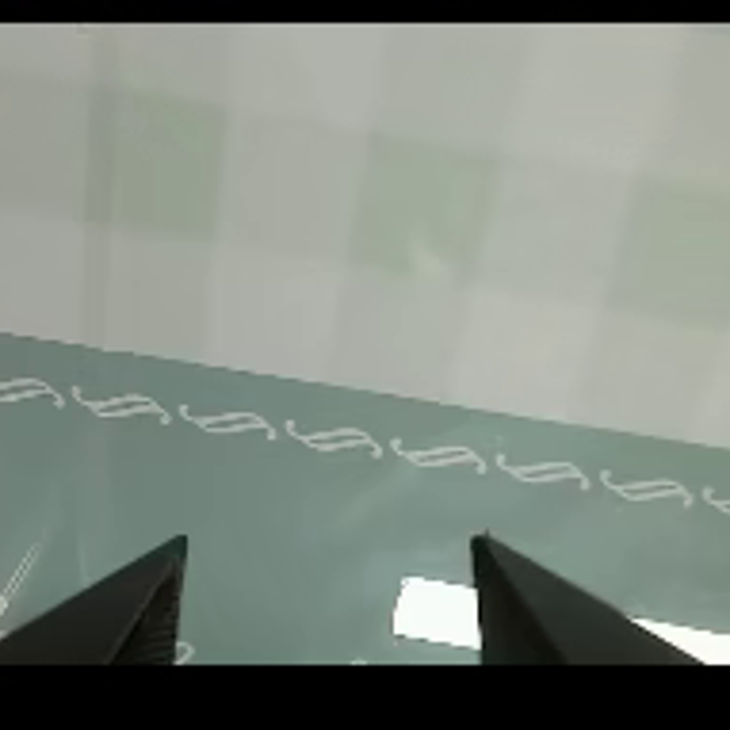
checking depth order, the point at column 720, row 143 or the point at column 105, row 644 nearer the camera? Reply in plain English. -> Closer: the point at column 105, row 644
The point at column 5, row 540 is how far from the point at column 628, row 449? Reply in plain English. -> Close to 22.3 centimeters.
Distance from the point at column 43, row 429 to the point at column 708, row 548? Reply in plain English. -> roughly 23.8 centimeters
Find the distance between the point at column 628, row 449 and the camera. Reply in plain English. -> Somewhere near 30.1 centimeters.
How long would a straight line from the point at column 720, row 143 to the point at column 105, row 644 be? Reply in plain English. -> Somewhere around 21.9 centimeters.
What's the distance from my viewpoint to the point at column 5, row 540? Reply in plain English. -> Estimated at 31.1 centimeters.
